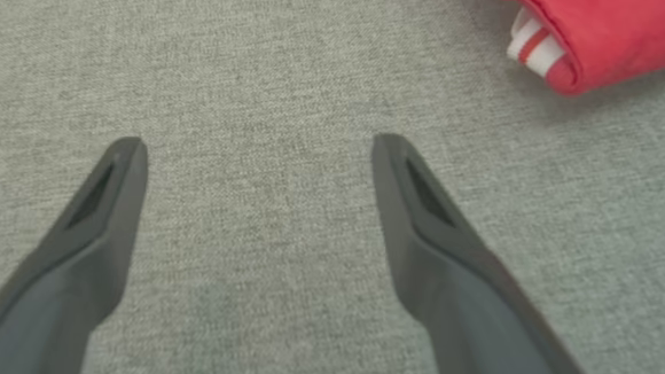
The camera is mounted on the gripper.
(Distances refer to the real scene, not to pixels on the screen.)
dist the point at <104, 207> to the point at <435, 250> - 5cm
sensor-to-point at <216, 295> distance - 13cm
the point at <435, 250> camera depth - 9cm
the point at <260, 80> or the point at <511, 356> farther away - the point at <260, 80>
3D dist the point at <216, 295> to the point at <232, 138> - 4cm
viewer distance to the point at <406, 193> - 10cm
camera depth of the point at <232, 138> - 15cm
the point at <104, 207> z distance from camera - 9cm
